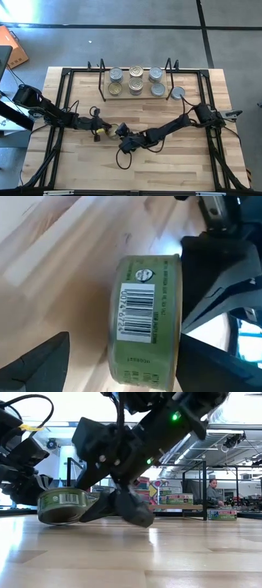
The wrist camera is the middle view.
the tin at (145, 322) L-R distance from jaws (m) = right: 0.009
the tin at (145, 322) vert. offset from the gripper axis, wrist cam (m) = up: 0.017
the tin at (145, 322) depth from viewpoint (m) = 0.090
